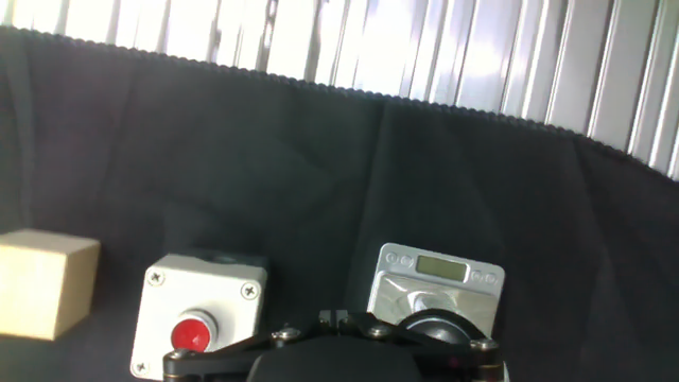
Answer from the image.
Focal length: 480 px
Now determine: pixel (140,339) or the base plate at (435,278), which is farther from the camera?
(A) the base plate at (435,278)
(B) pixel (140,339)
(A) the base plate at (435,278)
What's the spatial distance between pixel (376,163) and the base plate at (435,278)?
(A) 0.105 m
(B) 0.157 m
(A) 0.105 m
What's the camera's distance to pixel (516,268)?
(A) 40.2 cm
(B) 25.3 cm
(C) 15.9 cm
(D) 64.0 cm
(A) 40.2 cm
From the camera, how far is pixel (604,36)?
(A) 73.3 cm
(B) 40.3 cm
(B) 40.3 cm
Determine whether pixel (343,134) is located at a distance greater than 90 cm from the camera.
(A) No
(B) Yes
(A) No
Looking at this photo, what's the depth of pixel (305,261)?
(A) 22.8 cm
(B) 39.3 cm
(B) 39.3 cm
